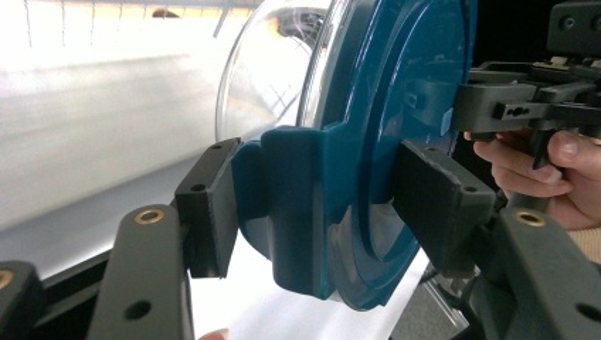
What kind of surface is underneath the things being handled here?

A smooth white surface

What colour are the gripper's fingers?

The gripper's fingers are dark grey, almost black.

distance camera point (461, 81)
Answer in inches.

6.5 inches

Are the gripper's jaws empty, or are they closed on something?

They are closed on the edge of a blue plastic piece.

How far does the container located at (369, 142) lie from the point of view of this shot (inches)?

3.8 inches

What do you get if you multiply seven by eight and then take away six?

Fifty

